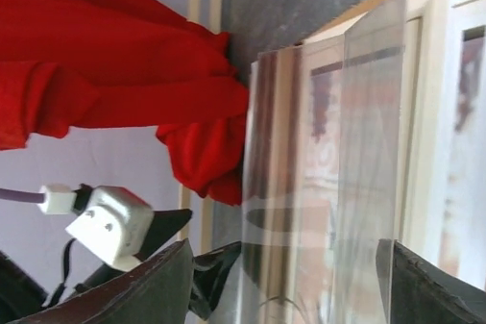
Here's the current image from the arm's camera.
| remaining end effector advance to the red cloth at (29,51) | 21.0 centimetres |
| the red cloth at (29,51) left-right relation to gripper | Left |
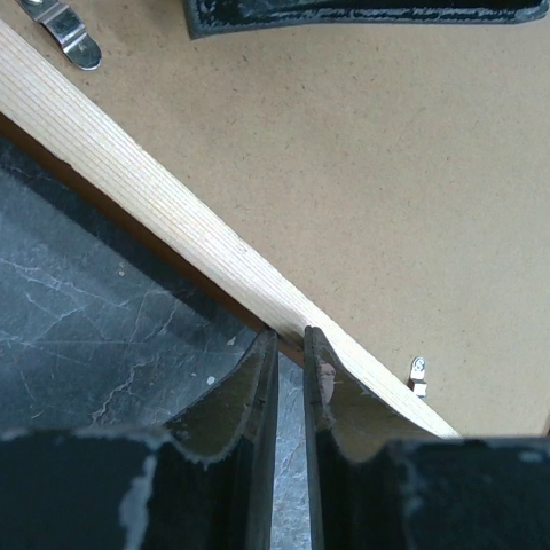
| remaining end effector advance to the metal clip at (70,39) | 3.4 centimetres |
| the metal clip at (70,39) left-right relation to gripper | Left |
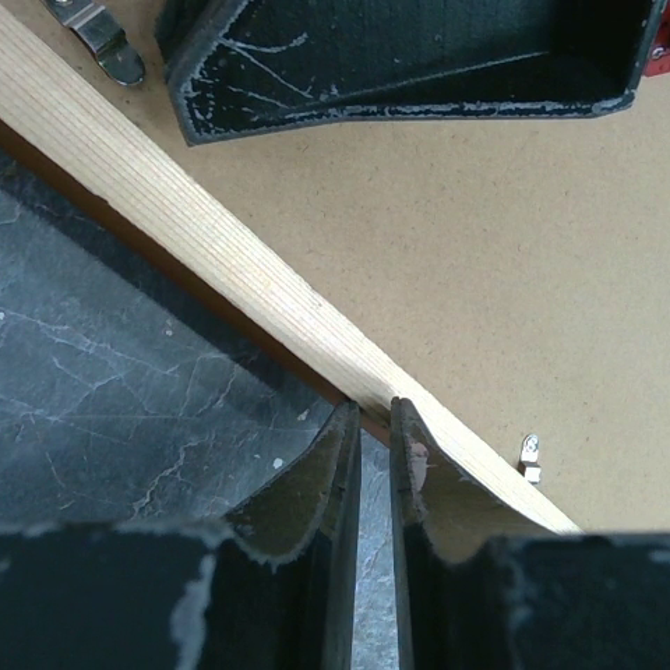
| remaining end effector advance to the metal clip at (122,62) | 3.3 centimetres |
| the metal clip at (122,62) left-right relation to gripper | Left |
